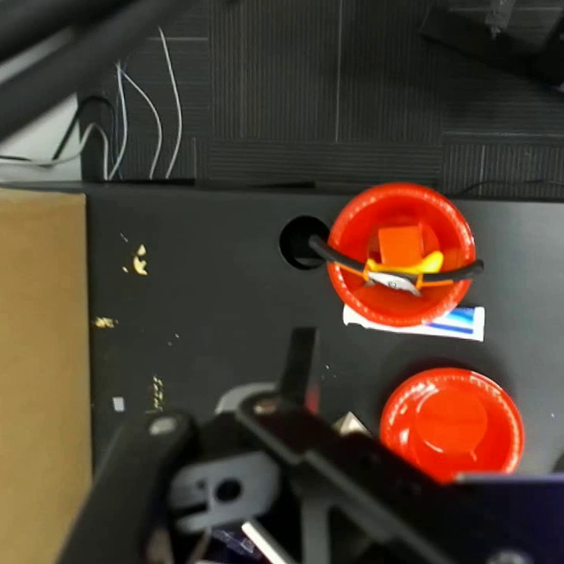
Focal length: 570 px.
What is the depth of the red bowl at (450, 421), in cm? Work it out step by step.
Physical span ≈ 17.4 cm
Opposite edges: (399, 386), (517, 466)
Span in pixels = √((517 - 399)² + (466 - 386)²) = 143 px
Distance from the camera = focal length × physical span / span in pixels = 570 × 17.4 / 143 = 69.4 cm
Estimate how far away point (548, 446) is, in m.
0.751
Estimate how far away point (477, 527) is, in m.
0.075
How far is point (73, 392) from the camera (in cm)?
79.9
